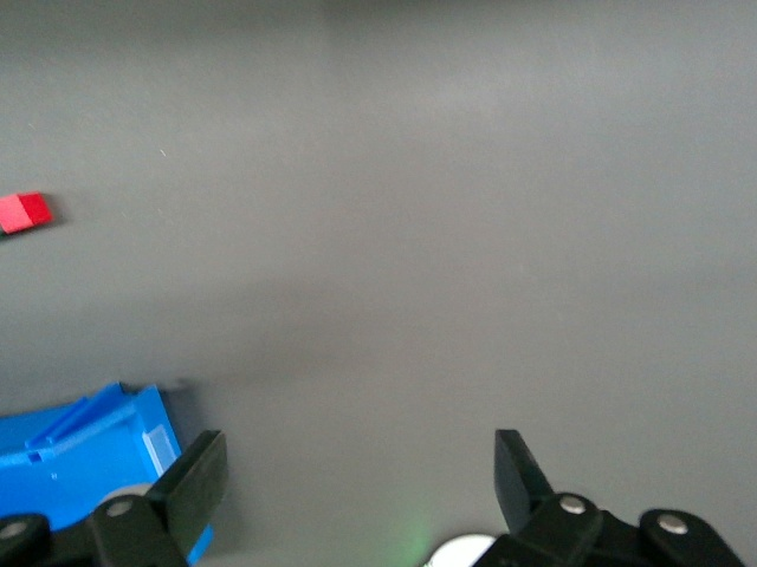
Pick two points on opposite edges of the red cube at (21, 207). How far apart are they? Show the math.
Real size ≈ 3.9 cm
Endpoints: (18, 194), (28, 228)
Size in the image = √((28 − 18)² + (228 − 194)²) = 35 px
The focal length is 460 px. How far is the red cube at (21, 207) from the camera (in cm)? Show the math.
Depth = focal length × real size / size in the image = 460 × 3.9 / 35 = 51.3 cm
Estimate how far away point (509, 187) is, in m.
0.554
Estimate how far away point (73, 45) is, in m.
0.497
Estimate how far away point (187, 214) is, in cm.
55.6
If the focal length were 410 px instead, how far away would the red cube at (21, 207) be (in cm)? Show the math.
Depth = focal length × real size / size in the image = 410 × 3.9 / 35 = 45.7 cm
